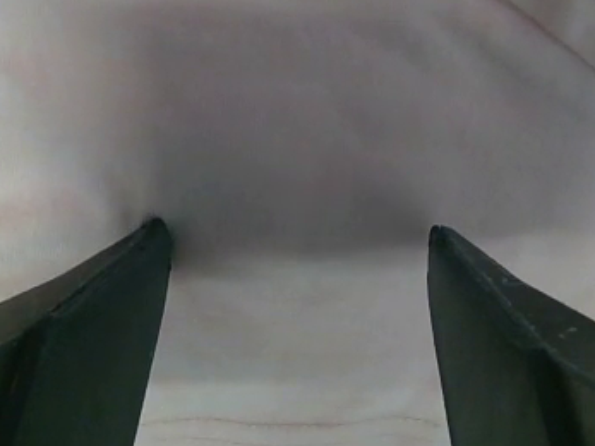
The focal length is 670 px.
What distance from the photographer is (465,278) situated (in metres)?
0.112

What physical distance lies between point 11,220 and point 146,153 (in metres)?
0.032

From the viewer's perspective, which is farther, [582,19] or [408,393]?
[408,393]

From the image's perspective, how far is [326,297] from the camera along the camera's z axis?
16.7 cm

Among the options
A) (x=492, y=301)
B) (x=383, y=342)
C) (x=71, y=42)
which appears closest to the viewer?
(x=492, y=301)

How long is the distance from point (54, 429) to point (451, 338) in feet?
0.223

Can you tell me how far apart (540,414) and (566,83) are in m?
0.089

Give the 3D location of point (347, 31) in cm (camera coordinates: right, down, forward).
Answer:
(1.0, -3.7, 12.6)

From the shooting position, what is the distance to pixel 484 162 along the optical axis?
5.85 inches

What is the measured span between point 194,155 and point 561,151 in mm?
82

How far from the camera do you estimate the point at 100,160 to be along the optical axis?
0.138 metres

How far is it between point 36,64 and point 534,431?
0.104 m

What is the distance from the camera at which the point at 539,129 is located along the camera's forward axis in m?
0.145

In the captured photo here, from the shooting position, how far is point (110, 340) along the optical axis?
0.377 feet

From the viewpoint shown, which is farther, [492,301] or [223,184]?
[223,184]

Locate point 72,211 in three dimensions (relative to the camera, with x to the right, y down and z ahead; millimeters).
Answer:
(-47, -3, 142)

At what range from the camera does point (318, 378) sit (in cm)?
18.3

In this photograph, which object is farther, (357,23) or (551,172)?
(551,172)

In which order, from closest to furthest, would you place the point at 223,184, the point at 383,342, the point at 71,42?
the point at 71,42
the point at 223,184
the point at 383,342

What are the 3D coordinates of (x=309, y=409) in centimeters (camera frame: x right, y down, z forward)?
(0.4, 5.1, 19.1)

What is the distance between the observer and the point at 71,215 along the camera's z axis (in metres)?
0.143

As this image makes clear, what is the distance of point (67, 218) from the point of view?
0.143 m

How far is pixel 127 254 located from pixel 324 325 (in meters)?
0.064
